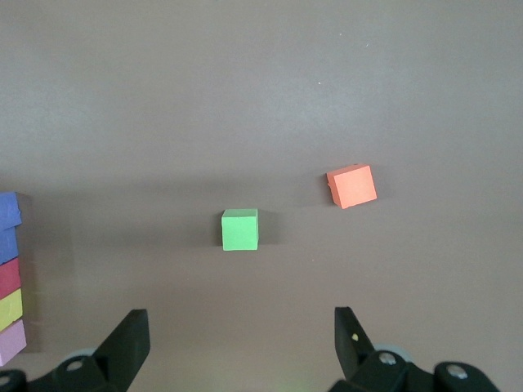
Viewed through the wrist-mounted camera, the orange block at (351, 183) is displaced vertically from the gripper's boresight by 4 centimeters up.
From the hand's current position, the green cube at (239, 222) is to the left.
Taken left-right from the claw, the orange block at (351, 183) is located 16 centimeters right.
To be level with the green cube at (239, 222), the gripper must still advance 37 centimeters.
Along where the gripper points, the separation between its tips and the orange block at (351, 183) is 36 centimeters.
